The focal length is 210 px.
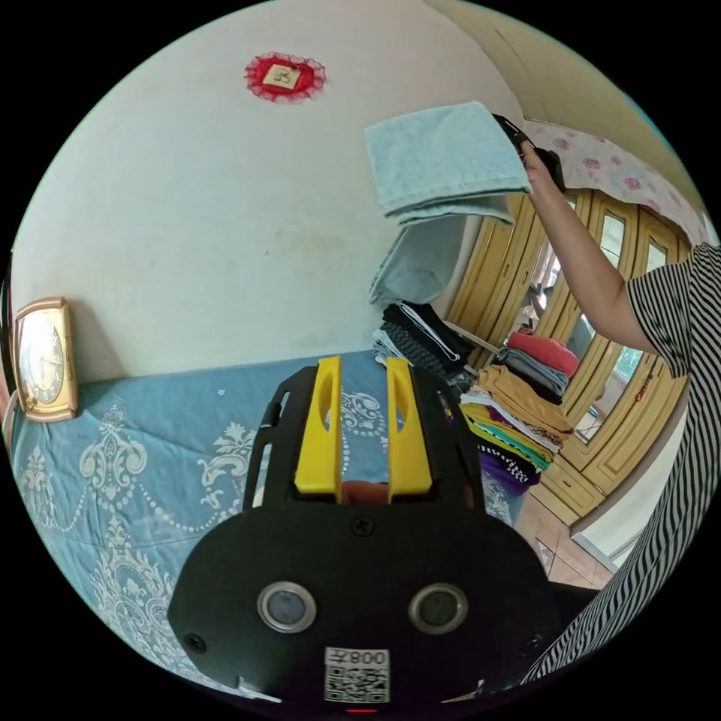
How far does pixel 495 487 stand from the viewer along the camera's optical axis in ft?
2.116

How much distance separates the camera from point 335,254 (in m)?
0.895

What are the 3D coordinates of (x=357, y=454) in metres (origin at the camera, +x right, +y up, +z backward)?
(-0.020, -0.294, -0.680)

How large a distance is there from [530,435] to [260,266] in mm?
1216

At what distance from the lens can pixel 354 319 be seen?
1187 mm

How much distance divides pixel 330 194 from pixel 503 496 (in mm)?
1396

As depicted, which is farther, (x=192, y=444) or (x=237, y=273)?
(x=237, y=273)

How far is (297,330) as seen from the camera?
997mm

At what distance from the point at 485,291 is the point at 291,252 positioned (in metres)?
1.496

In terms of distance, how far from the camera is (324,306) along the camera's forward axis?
1.022 metres

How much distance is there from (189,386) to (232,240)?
573 mm

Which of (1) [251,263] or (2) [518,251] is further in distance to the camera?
(2) [518,251]

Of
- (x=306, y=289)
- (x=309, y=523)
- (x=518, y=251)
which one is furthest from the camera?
(x=518, y=251)

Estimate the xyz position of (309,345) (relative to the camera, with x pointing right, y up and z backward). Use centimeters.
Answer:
(-29.1, 11.5, -109.4)

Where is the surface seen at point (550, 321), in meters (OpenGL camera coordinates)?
(1.352, 0.337, -1.154)

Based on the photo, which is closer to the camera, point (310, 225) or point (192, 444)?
point (192, 444)

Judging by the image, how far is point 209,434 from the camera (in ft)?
1.787

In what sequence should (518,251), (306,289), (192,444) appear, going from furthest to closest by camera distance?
(518,251)
(306,289)
(192,444)

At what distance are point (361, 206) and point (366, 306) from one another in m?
0.544

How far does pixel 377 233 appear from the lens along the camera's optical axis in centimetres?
95.5

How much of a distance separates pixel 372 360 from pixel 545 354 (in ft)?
3.336

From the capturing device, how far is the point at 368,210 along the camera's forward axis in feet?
2.787

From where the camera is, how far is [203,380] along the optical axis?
27.84 inches
